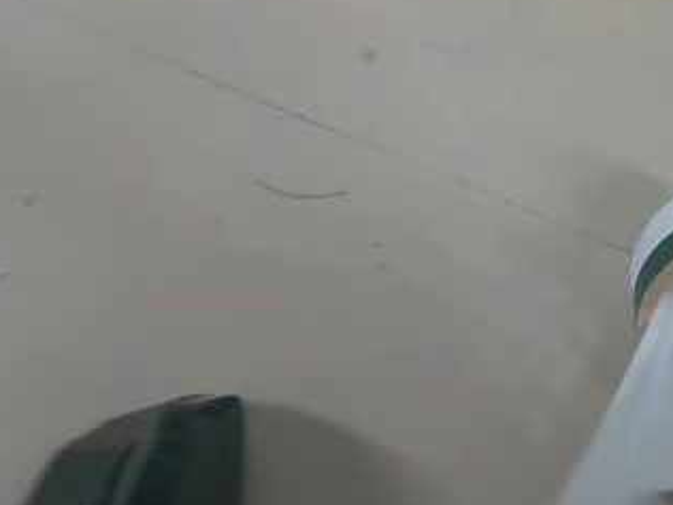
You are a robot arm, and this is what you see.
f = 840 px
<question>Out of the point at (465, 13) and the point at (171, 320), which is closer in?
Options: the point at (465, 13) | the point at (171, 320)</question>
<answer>the point at (171, 320)</answer>
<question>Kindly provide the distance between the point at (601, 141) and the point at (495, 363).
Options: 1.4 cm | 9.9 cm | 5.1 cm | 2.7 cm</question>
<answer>5.1 cm</answer>
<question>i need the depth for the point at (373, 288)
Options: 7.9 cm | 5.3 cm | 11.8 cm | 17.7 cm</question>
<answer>11.8 cm</answer>
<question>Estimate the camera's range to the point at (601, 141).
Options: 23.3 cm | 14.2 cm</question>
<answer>14.2 cm</answer>
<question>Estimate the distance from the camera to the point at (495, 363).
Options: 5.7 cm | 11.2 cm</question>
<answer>11.2 cm</answer>
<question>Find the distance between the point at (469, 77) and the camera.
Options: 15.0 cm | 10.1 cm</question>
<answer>15.0 cm</answer>
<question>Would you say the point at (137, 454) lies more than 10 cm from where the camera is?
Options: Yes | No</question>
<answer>No</answer>
